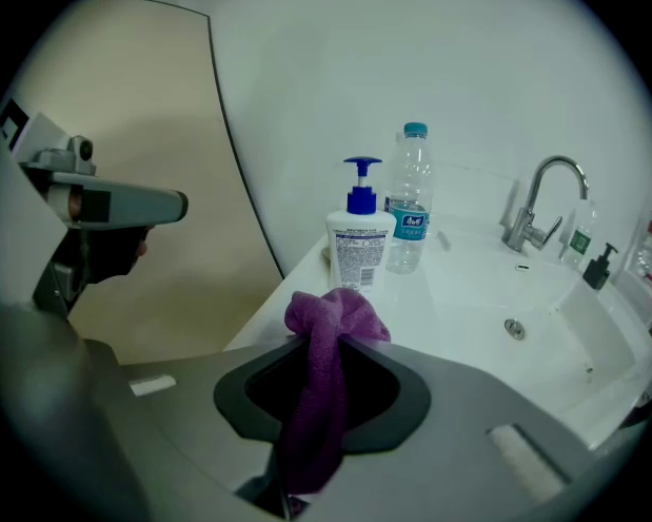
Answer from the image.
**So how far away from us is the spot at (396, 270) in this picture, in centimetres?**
25.3 cm

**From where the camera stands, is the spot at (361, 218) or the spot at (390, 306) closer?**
the spot at (361, 218)

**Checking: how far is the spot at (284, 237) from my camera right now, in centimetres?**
59.0 cm

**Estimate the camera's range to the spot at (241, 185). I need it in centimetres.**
49.7 cm

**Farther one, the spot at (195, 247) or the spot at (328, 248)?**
the spot at (195, 247)

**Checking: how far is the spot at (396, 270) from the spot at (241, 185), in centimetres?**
56.1 cm

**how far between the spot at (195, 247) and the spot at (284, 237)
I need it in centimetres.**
30.4 cm

